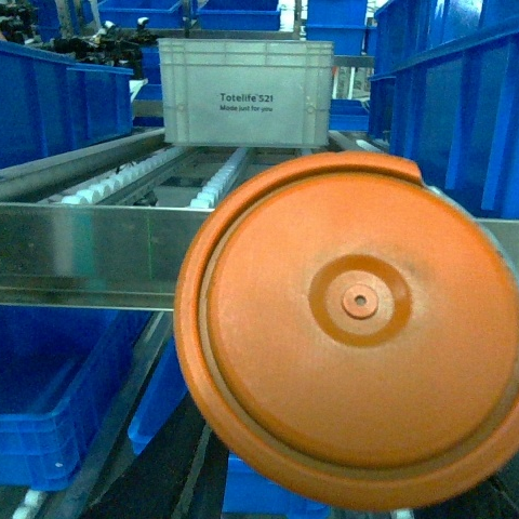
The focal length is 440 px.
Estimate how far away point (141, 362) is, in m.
1.093
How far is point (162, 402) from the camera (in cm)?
76.7
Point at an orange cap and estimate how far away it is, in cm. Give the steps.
Pixel: (367, 356)
Edges: (239, 189), (469, 485)
Span in pixels = √((469 − 239)² + (485 − 189)²) = 375 px
True span ≈ 5.4 cm
Distance = focal length × true span / span in pixels = 440 × 5.4 / 375 = 6.3 cm
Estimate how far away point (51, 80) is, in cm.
72.2
